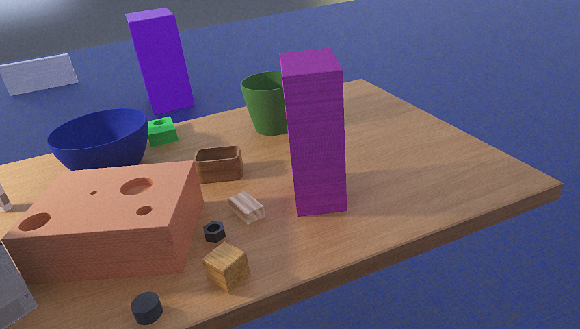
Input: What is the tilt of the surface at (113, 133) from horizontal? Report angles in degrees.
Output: 66°
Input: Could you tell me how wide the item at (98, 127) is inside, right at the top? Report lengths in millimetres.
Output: 155 millimetres
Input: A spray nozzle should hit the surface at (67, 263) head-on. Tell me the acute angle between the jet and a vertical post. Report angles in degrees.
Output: 90°
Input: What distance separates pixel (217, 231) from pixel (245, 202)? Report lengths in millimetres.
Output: 62 millimetres
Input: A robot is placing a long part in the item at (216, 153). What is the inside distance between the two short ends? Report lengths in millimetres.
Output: 66 millimetres
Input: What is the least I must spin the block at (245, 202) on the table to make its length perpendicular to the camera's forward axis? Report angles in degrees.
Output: 54°
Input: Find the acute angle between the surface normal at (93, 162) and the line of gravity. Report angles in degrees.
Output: 73°
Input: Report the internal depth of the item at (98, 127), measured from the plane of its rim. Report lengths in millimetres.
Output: 73 millimetres
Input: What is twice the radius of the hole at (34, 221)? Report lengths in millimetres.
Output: 34 millimetres
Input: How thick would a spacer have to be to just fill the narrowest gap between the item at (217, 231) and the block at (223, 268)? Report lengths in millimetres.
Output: 44 millimetres
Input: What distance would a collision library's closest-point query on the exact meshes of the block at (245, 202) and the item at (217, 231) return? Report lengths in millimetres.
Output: 29 millimetres
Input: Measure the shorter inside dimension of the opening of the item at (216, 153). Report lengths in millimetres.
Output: 41 millimetres
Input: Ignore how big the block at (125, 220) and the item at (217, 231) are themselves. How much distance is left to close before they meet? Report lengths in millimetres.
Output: 15 millimetres
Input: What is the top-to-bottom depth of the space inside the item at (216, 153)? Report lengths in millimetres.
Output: 36 millimetres
